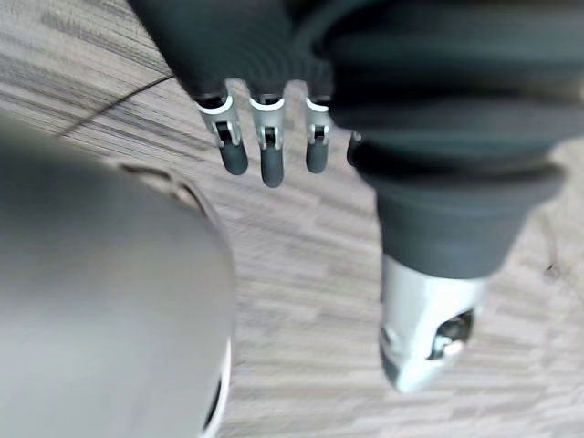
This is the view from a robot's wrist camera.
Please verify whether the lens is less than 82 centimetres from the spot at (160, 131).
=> yes
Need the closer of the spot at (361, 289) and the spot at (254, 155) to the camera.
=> spot at (254, 155)
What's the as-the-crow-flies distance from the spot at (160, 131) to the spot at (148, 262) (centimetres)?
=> 51.2
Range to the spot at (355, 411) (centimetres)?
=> 71.6
